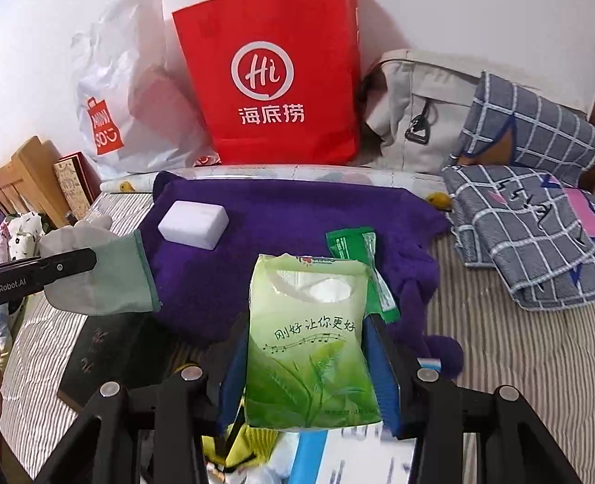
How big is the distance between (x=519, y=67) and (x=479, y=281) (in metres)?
0.373

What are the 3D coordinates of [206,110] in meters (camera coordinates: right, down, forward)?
(-0.139, -0.199, 0.381)

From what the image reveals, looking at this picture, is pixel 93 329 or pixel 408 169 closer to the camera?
pixel 93 329

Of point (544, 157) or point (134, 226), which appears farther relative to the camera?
point (134, 226)

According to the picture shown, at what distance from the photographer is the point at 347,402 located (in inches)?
3.66

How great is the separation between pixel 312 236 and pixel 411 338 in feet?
0.545

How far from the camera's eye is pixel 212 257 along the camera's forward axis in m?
0.326

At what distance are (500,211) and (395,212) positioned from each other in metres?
0.121

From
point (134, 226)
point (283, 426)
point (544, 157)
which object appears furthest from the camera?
point (134, 226)

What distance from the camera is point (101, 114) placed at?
34.4 centimetres

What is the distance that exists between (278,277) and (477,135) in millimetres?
299

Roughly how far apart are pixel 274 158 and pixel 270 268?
0.334 meters

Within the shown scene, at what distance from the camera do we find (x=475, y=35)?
0.928 feet

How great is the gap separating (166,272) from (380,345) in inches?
11.82

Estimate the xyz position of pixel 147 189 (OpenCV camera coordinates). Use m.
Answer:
(-0.258, -0.090, 0.430)

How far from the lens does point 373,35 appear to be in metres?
0.337

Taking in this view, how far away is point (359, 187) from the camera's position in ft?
1.076

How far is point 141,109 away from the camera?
1.129 ft

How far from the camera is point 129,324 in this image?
0.214 metres

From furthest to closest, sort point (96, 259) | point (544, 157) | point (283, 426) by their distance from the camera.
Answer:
point (544, 157)
point (96, 259)
point (283, 426)

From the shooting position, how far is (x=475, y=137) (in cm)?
26.8

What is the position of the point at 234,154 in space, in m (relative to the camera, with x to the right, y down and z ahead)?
(-0.102, -0.141, 0.436)

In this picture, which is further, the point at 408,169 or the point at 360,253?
the point at 408,169
